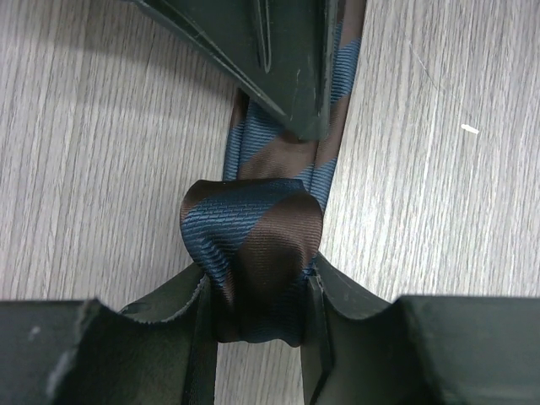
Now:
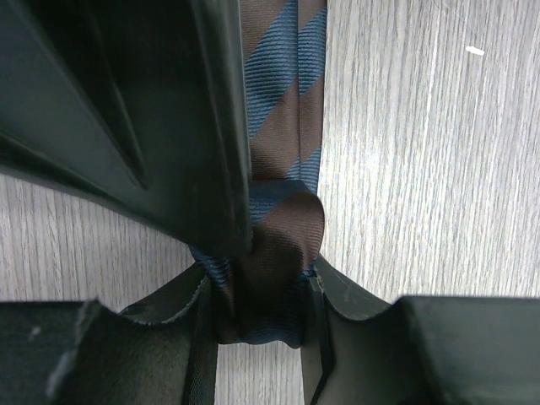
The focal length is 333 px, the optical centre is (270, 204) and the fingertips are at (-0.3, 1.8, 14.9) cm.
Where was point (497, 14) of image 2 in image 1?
[490, 100]
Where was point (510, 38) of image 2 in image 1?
[503, 122]
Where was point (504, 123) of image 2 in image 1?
[498, 198]
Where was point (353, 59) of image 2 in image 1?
[357, 124]
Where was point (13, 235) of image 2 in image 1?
[9, 250]
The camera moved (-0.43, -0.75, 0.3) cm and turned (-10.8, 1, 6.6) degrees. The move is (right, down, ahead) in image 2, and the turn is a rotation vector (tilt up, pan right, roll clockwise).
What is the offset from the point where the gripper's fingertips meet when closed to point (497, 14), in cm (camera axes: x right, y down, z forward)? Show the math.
In image 1: (490, 100)
Lens distortion: small
With the camera's turn undone = (490, 100) rotated by (10.8, -1, -6.6) degrees = (483, 0)
Disparity in x = 483 − 497 = -14 px
Pixels from centre = 483 − 270 = 213 px
Depth = (focal length × move right − pixels from centre × move ahead) / disparity = (333 × (-0.43) − 213 × 0.3) / (-14) = (-143.19 − 63.9) / (-14) = -207.09 / (-14) = 14.8 cm
Right of the camera ≈ 10.2 cm
Down from the camera ≈ -8.6 cm
From the fingertips = (right, down, depth) − fingertips = (10.2, -8.6, 14.8) − (-0.3, 1.8, 14.9) = (10.5, -10.4, -0.1) cm
Would the fingertips close on that exact spot? no
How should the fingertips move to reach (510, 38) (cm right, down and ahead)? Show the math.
In image 1: (503, 122)
Lens distortion: small
With the camera's turn undone = (503, 122) rotated by (10.8, -1, -6.6) degrees = (496, 24)
Disparity in x = 496 − 510 = -14 px
Pixels from centre = 496 − 270 = 226 px
Depth = (focal length × move right − pixels from centre × move ahead) / disparity = (333 × (-0.43) − 226 × 0.3) / (-14) = (-143.19 − 67.8) / (-14) = -210.99 / (-14) = 15.1 cm
Right of the camera ≈ 11.1 cm
Down from the camera ≈ -7.6 cm
From the fingertips = (right, down, depth) − fingertips = (11.1, -7.6, 15.1) − (-0.3, 1.8, 14.9) = (11.4, -9.4, 0.2) cm
Would the fingertips close on that exact spot? no
